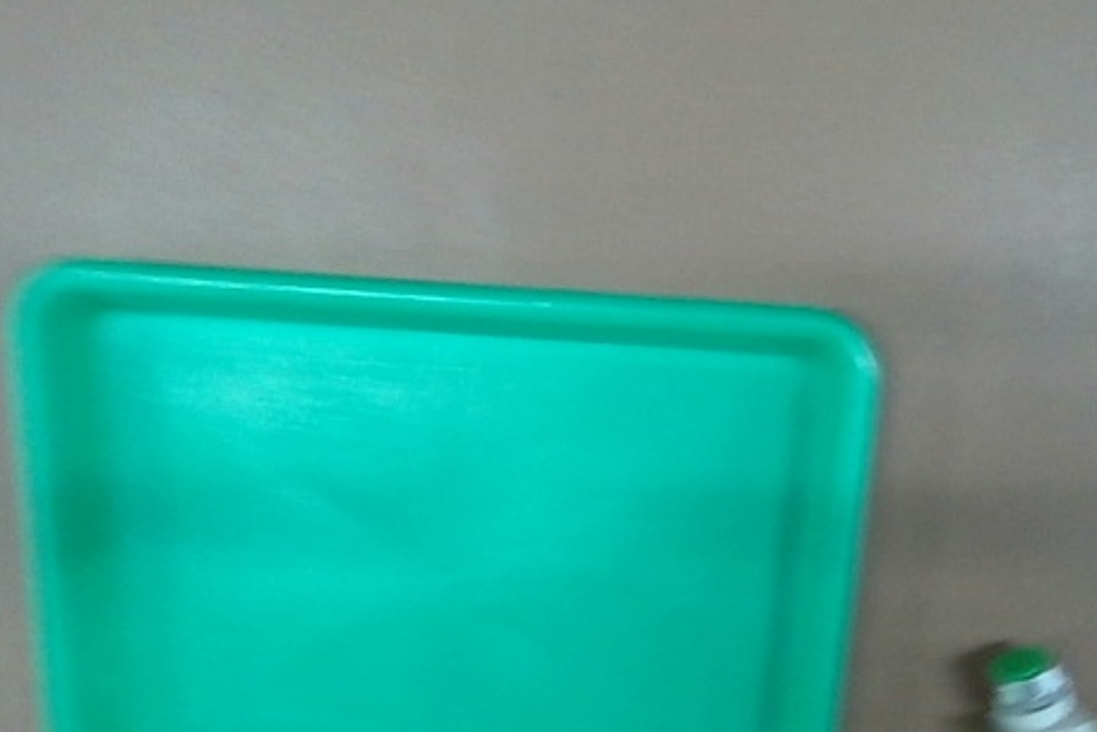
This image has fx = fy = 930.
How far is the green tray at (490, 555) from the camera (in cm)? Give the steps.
Actual size: about 33.9 cm
Edges: (29, 544), (853, 600)
Size in pixels = sqrt((853 - 29)^2 + (600 - 544)^2) = 826 px
Depth = focal length * actual size / size in pixels = 930 * 33.9 / 826 = 38.2 cm
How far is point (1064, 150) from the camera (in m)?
0.366
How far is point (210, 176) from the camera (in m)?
0.366
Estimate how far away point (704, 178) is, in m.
0.368
